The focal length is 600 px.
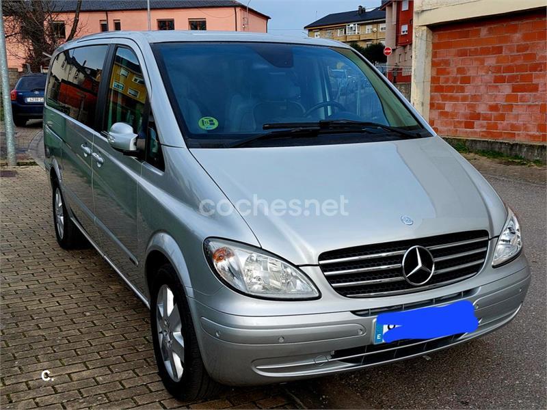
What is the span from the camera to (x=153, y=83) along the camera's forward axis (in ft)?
11.3

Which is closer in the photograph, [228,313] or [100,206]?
[228,313]

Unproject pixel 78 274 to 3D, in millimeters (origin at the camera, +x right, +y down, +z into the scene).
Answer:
(-1651, 589, 5105)

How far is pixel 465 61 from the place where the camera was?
13.7 m

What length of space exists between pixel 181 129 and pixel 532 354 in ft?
8.01

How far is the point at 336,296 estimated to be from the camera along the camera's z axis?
2580 millimetres

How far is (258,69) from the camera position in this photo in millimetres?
3779

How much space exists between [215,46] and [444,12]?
1144 centimetres

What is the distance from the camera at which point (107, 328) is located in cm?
397

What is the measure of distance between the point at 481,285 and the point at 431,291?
1.04 feet

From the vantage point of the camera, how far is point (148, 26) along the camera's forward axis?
207 ft

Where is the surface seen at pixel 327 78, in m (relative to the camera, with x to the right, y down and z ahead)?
(0.37, -0.86, 4.09)

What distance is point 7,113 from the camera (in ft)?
35.6

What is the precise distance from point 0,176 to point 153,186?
25.8 feet

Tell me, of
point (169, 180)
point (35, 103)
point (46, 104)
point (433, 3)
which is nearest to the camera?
point (169, 180)

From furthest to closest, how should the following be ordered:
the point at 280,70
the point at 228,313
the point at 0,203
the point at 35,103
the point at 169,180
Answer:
the point at 35,103, the point at 0,203, the point at 280,70, the point at 169,180, the point at 228,313

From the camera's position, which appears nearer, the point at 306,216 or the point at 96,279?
the point at 306,216

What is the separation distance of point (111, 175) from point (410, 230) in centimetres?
204

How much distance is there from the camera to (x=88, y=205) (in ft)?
14.9

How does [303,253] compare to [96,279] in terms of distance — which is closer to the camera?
[303,253]

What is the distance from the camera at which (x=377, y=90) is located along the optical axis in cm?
419

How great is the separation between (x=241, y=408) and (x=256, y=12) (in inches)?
2940

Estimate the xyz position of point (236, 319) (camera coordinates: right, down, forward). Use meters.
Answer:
(-0.15, 0.48, 2.50)
